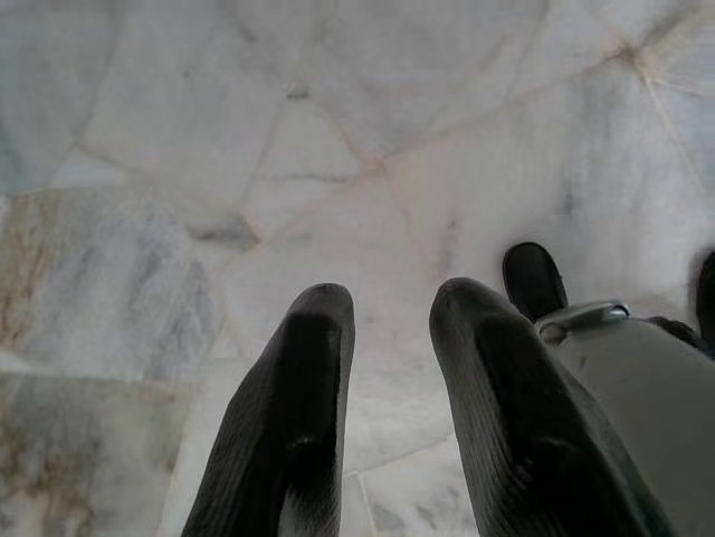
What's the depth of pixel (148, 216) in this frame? around 75.8 cm
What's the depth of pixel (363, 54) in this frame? around 68.2 cm
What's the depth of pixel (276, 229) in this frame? around 71.3 cm
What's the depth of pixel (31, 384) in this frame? around 81.5 cm
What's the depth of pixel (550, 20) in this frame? around 63.6 cm
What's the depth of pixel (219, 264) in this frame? around 73.2 cm
